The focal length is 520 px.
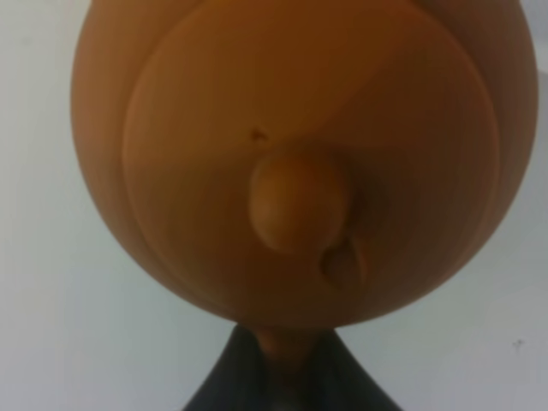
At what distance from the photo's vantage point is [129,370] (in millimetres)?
249

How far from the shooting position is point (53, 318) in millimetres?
245

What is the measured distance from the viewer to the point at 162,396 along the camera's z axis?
0.824 feet

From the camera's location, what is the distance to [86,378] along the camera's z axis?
0.252 metres

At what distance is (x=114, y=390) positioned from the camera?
9.93 inches

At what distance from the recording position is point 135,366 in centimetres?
24.9
